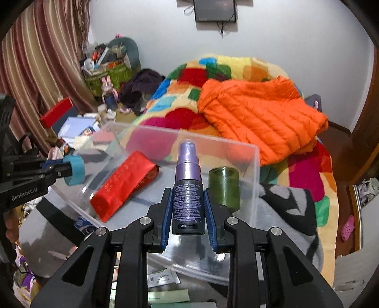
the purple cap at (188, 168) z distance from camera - 4.9 inches
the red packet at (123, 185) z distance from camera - 8.4 inches
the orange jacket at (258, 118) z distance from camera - 15.2 inches
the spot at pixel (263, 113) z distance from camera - 15.0 inches
